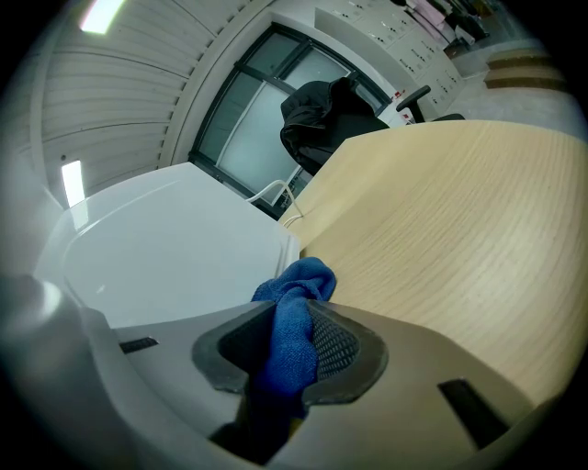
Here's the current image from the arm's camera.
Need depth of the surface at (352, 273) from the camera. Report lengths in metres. roughly 0.130 m
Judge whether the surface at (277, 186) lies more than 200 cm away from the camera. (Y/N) Y
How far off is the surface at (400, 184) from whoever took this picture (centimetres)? roughly 13.2 cm
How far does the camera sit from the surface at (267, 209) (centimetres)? roughly 258.1 cm
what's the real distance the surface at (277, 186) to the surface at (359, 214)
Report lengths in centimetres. roughly 242.4 cm
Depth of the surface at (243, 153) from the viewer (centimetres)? roughly 217.3 cm
